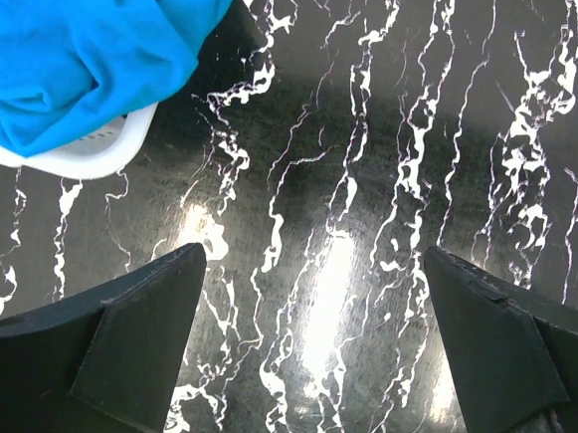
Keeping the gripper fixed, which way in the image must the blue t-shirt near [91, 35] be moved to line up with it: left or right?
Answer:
right
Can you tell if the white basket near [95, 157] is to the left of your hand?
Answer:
yes
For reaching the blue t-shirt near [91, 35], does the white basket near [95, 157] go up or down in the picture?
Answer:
up
